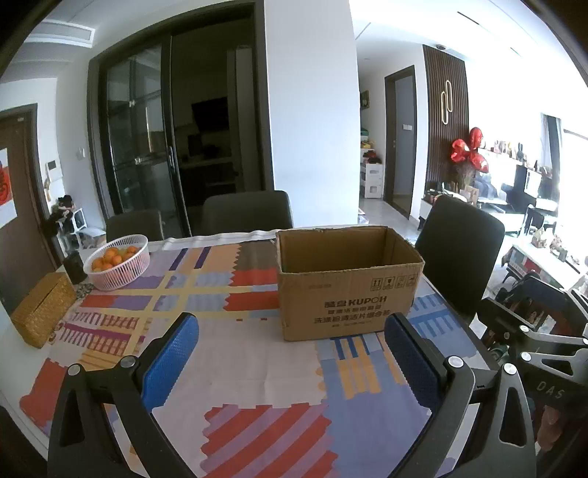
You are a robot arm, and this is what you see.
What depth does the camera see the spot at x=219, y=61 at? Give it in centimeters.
130.2 centimeters.
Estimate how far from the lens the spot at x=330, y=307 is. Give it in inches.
13.3 inches.
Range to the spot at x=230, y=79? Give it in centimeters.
129.9 centimeters.
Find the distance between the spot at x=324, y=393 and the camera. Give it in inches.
11.2 inches.
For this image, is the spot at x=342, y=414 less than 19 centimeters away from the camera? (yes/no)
No.
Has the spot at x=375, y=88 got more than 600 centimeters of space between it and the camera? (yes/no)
No.
